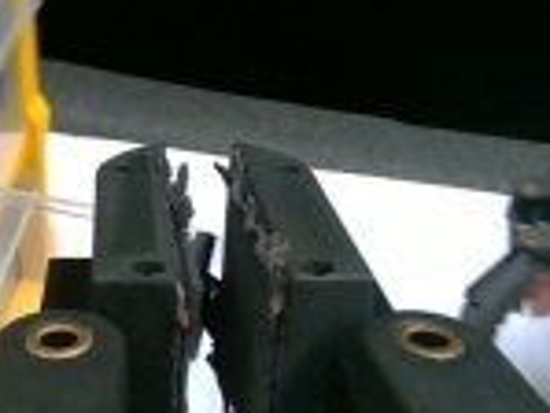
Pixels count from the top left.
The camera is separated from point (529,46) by 1.32 m.
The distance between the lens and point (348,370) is 0.08 m.
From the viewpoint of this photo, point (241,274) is 0.09 m away.
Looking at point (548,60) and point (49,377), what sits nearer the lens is point (49,377).
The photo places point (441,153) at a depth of 1.43 m.
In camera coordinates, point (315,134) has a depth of 1.43 m.
